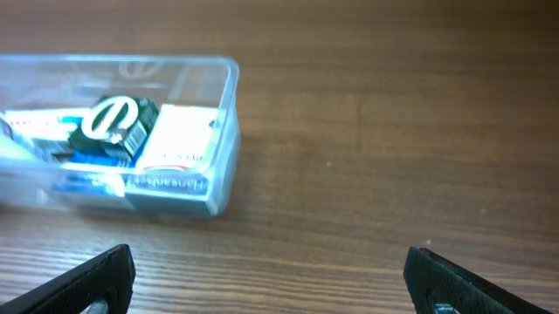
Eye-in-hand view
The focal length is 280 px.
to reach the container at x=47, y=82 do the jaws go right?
no
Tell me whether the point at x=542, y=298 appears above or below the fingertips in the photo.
below
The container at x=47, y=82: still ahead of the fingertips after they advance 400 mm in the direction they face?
no
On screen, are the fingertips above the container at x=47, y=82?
no
